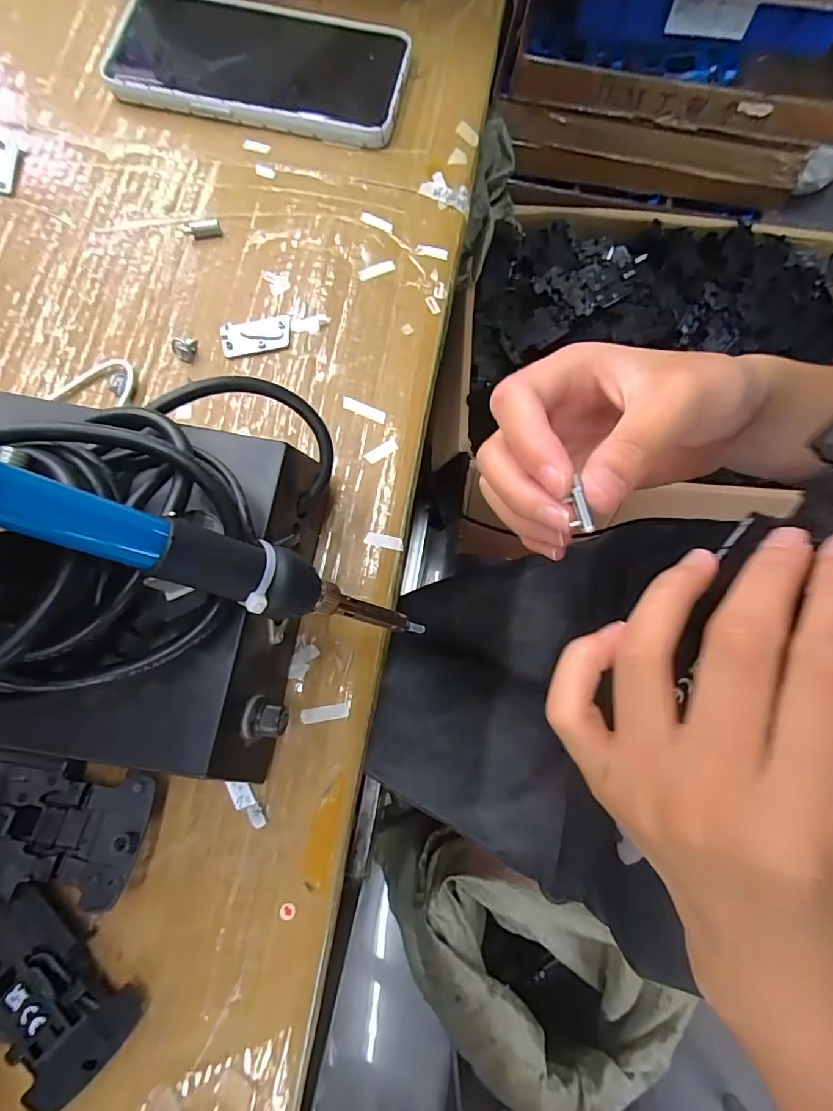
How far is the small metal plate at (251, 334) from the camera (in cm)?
24.6
